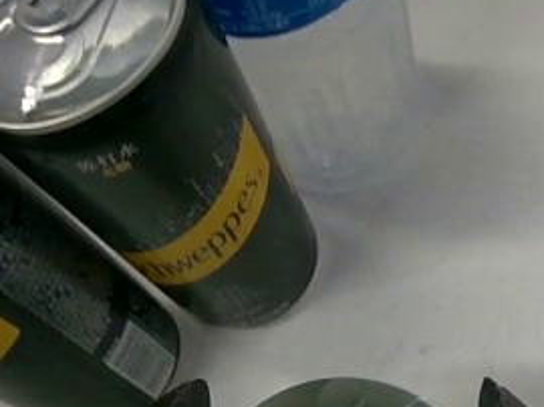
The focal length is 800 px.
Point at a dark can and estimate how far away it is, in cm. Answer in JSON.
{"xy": [75, 47], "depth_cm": 15.5}
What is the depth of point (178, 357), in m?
0.281
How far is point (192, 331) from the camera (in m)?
0.292
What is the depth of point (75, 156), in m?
0.160
